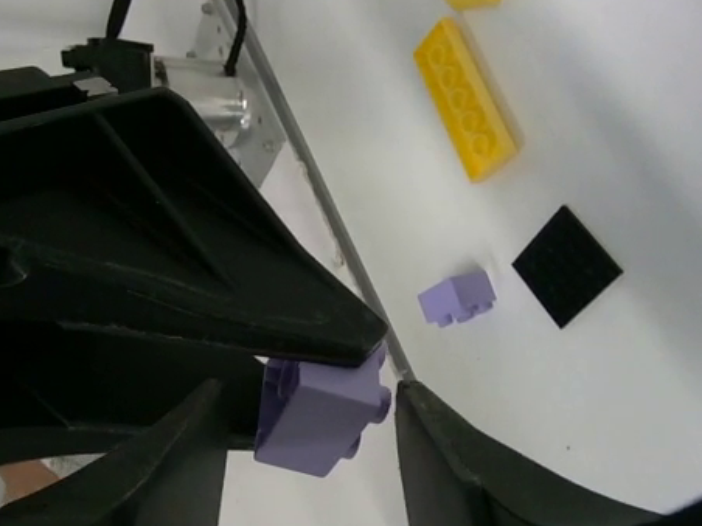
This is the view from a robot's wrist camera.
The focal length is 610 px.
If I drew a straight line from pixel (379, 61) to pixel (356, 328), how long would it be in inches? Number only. 13.4
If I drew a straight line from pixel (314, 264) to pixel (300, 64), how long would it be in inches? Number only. 16.1
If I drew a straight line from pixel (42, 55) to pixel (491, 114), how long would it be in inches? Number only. 29.0
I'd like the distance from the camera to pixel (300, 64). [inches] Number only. 20.3
